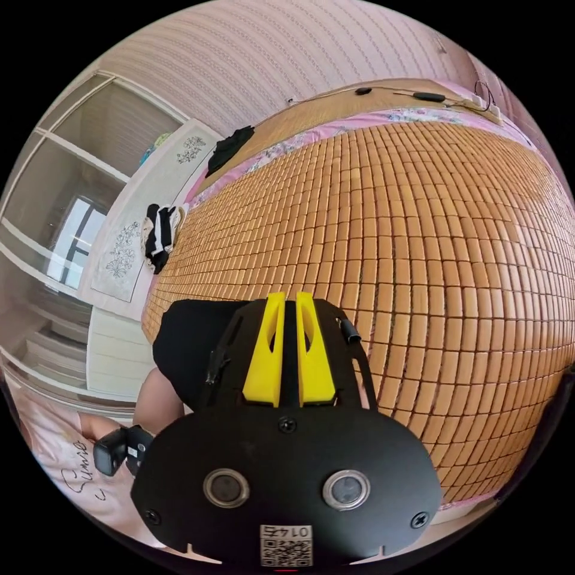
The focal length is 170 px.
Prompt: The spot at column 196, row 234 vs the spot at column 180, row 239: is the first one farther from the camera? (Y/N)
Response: N

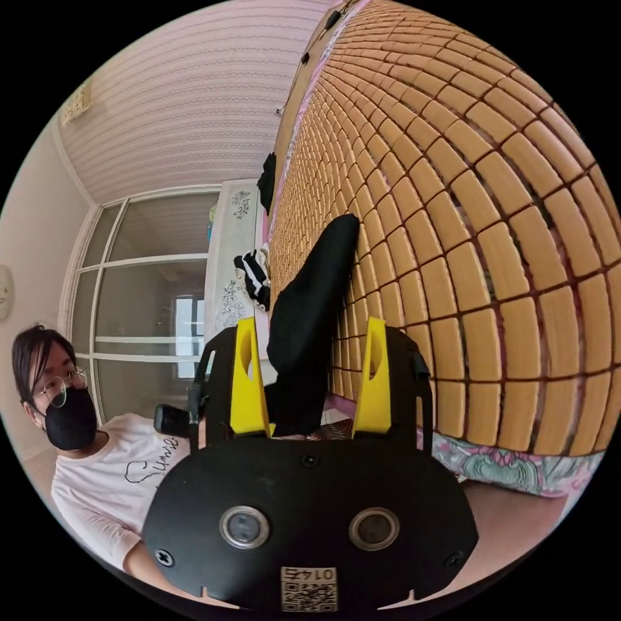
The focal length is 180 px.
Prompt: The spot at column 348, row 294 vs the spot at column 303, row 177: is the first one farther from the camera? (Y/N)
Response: N

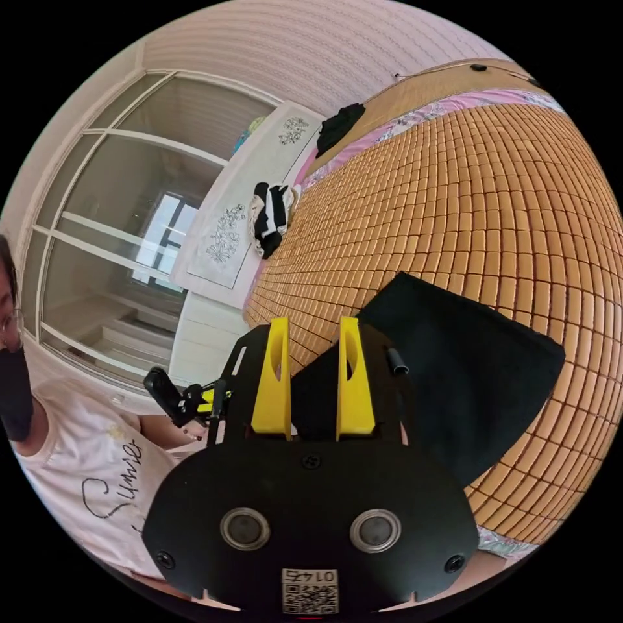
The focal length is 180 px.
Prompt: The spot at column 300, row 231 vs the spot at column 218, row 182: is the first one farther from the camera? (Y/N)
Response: N

